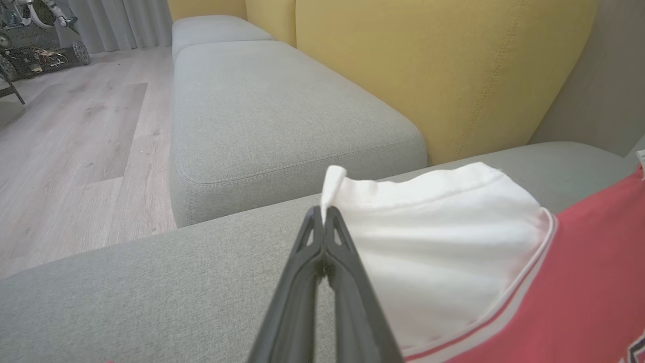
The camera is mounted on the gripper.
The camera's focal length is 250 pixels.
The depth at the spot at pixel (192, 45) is 1.12 meters.
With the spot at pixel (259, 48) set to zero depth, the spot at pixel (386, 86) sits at -0.30 meters.
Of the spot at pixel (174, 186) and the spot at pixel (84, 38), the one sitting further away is the spot at pixel (84, 38).
